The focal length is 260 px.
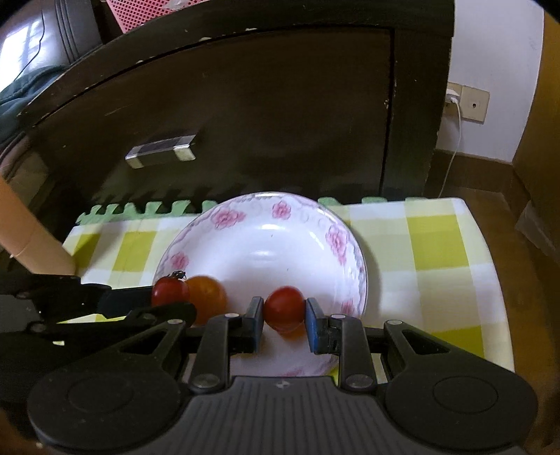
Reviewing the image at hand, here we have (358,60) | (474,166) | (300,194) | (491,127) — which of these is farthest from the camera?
(474,166)

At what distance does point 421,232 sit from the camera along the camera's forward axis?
22.7 centimetres

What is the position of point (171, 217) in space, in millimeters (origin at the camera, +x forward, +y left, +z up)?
(307, 138, 31)

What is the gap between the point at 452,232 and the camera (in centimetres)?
21.7

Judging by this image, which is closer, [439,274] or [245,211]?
[439,274]

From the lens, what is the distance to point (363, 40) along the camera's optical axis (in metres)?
0.14

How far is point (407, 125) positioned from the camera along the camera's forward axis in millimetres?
191

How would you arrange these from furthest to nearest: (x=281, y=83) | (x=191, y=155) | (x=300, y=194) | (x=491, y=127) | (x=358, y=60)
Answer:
(x=491, y=127), (x=300, y=194), (x=191, y=155), (x=281, y=83), (x=358, y=60)

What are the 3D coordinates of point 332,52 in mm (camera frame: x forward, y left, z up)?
(156, -38, 144)

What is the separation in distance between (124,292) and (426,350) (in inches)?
6.93

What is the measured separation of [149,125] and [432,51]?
0.27 m

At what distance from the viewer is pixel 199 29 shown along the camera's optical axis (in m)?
0.15

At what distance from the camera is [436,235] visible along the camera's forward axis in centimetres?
22.1

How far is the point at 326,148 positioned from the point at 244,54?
115 mm

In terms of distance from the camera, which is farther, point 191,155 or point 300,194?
point 300,194

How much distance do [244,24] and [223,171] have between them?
0.16 meters

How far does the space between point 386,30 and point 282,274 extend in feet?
0.72

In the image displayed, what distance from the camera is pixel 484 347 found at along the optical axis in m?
0.16

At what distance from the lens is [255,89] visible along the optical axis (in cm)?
19.3

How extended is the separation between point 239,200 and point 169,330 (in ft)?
0.61

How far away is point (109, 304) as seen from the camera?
0.14m

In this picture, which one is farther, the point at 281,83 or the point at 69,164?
the point at 69,164

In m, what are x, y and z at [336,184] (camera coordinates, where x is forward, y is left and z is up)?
(0.264, -0.058, 0.061)
